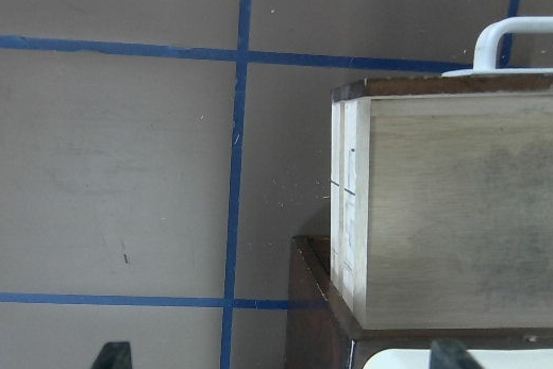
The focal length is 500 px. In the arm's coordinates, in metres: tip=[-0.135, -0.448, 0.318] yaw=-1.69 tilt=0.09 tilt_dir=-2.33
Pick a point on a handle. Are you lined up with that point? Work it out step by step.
Handle: at (514, 24)
Where the gripper would land: (239, 180)
Error right in the picture: about 0.157 m
Error up in the picture: about 0.115 m
Picture right, in the arm's axes = (cos(yaw), sin(yaw)) = (cos(-1.69), sin(-1.69)) = (-0.119, -0.993)
Picture up, in the arm's axes = (-sin(yaw), cos(yaw)) = (0.993, -0.119)
Move = error right * picture right + error up * picture up = 0.157 * (-0.119, -0.993) + 0.115 * (0.993, -0.119) = (0.096, -0.170) m
New position = tip + move = (-0.135, -0.448) + (0.096, -0.170) = (-0.039, -0.618) m
Length of the move = sqrt(0.096^2 + (-0.170)^2) = 0.195 m
Lined up (within 0.02 m)? 0.195 >= 0.02, so no
